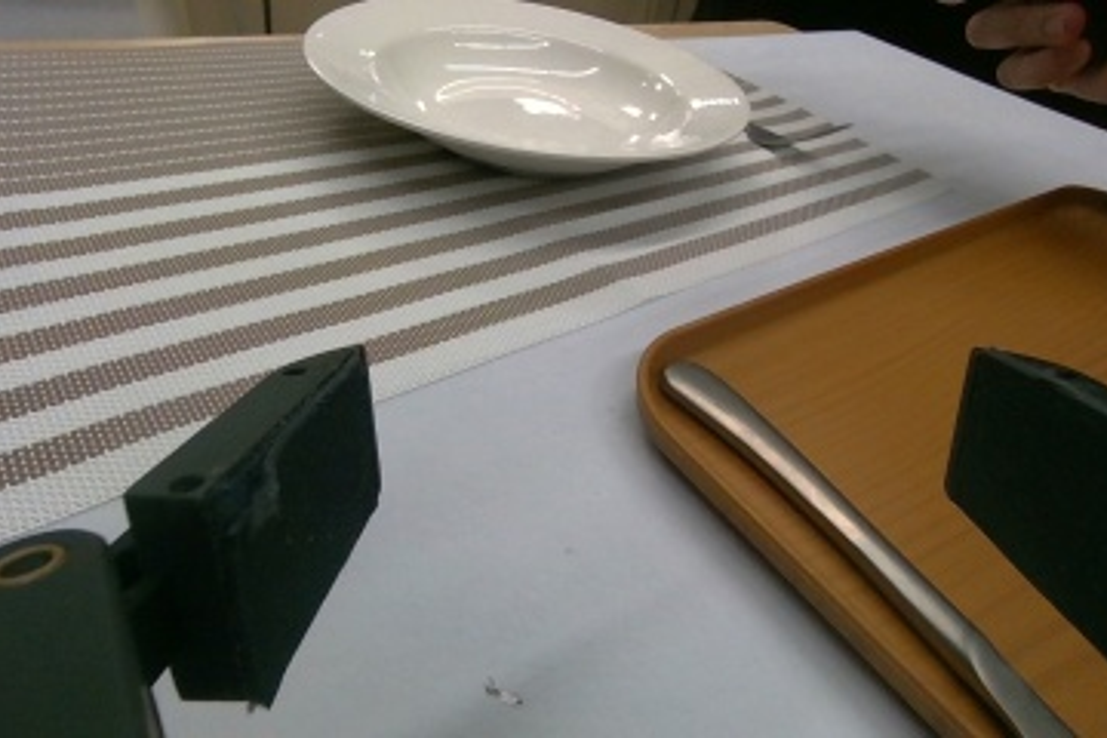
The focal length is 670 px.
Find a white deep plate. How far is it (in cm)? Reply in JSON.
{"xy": [545, 90], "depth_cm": 37.6}
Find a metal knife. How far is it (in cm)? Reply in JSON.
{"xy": [699, 392], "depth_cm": 20.1}
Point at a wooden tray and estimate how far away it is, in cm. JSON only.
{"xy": [1071, 281], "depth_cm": 31.5}
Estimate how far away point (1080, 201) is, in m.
0.390
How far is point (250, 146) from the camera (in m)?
0.288
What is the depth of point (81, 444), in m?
0.162
